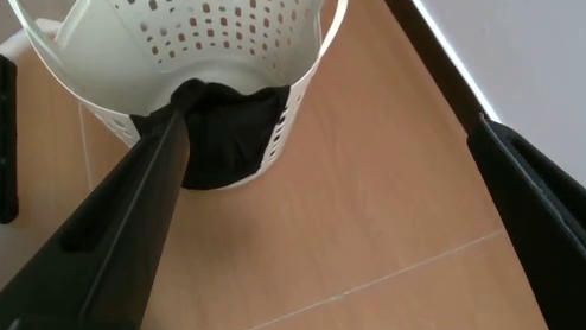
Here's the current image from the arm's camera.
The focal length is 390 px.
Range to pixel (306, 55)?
656 millimetres.
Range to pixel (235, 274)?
722 millimetres.
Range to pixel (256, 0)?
723 millimetres.
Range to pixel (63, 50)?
576 millimetres.
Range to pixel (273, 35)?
766 millimetres.
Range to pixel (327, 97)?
893 millimetres.
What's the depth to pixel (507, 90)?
739 millimetres.
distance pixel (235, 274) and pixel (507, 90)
631 millimetres.
